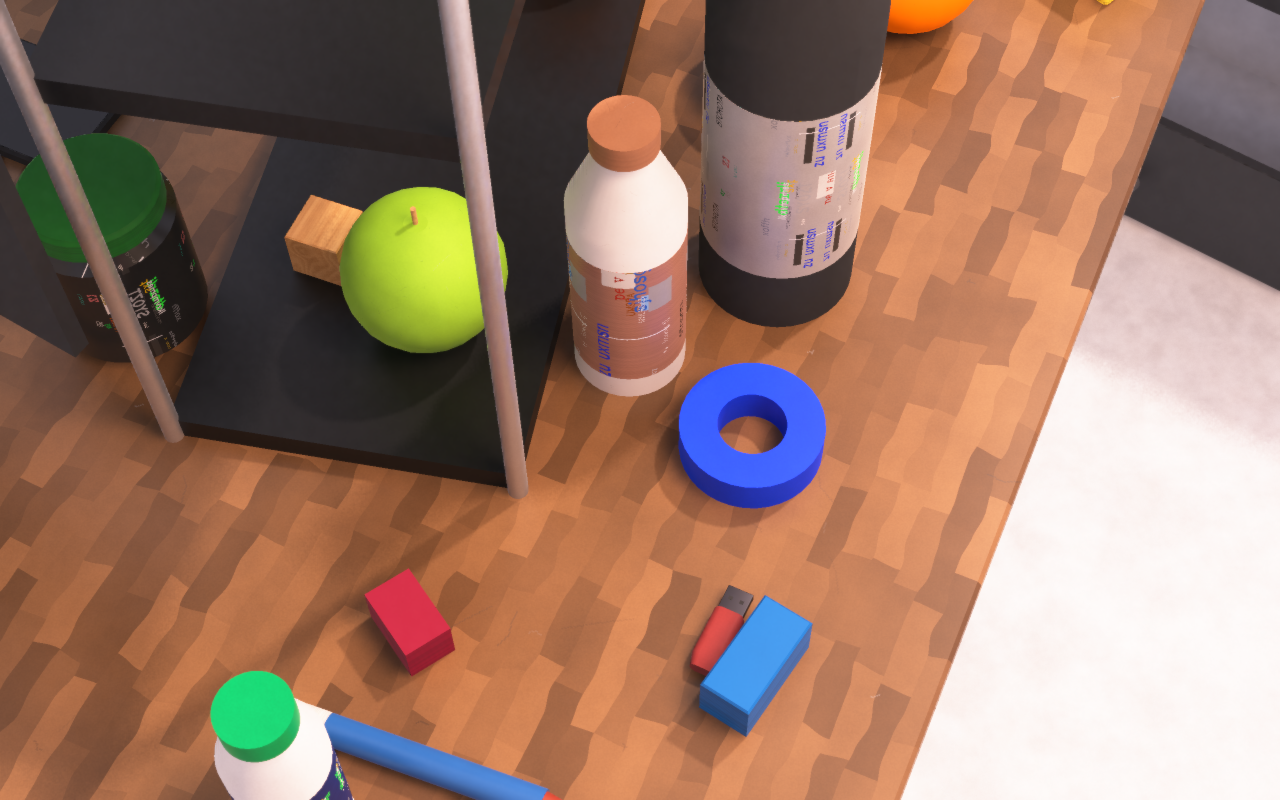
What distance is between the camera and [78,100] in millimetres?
661

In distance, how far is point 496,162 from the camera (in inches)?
36.66

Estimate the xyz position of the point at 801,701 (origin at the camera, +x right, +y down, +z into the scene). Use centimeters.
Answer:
(6.9, 12.9, 78.7)

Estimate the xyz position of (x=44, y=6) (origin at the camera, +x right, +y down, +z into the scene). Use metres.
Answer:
(-0.327, -0.216, 1.011)

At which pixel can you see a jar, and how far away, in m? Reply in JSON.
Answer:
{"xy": [132, 241], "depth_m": 0.815}

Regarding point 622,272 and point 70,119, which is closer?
point 622,272

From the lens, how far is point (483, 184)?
0.651 m

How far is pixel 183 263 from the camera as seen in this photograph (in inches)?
33.65

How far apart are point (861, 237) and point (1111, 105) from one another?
0.161 m

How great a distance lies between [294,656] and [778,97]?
317 mm

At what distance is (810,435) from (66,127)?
1.388 feet

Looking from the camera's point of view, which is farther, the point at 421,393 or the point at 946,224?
the point at 946,224

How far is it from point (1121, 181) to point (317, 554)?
0.444 meters

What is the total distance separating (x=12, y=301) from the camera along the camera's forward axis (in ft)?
2.369

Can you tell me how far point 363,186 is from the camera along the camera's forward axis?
0.924m

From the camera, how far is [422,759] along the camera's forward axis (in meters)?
0.760

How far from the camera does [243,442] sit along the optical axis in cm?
85.6

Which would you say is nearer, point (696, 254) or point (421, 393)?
point (421, 393)
